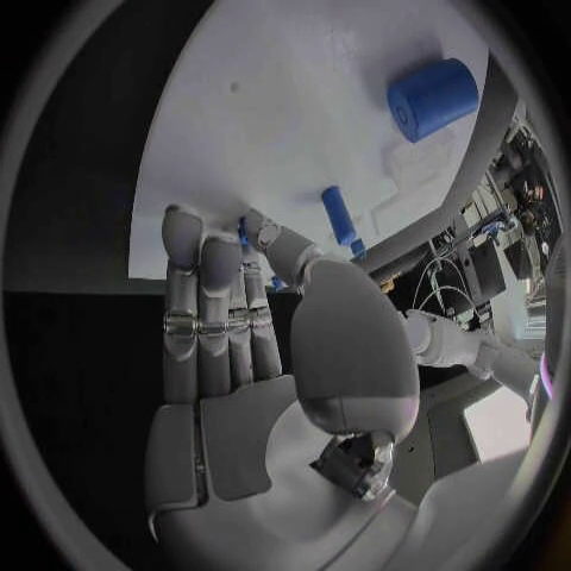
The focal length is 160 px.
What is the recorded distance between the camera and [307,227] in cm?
18.1

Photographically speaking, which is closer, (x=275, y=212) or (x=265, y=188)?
(x=265, y=188)

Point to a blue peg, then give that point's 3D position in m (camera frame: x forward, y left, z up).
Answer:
(339,215), at (0.112, -0.044, 0.041)

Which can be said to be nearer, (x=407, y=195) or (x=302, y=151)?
(x=302, y=151)

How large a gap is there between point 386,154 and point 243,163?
120 mm

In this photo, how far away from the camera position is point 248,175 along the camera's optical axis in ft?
0.314

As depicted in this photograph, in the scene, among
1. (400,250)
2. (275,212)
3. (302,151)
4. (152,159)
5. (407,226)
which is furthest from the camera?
(400,250)

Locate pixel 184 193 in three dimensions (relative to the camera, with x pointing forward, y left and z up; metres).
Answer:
(0.088, 0.063, 0.048)

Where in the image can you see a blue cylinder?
(432,96)

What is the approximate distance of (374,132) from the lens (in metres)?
0.086

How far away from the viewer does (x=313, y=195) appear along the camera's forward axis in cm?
13.4

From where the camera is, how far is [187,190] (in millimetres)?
87

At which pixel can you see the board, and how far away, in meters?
(297,107), 0.066 meters

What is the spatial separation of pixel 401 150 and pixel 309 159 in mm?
94

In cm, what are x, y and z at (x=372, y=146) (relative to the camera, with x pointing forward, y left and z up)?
(9.7, -7.3, 8.8)

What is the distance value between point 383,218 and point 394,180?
0.244 ft

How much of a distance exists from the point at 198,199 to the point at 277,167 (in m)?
0.057

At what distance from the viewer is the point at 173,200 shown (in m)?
0.089

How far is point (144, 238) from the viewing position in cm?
10.6

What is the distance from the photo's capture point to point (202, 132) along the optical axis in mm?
62
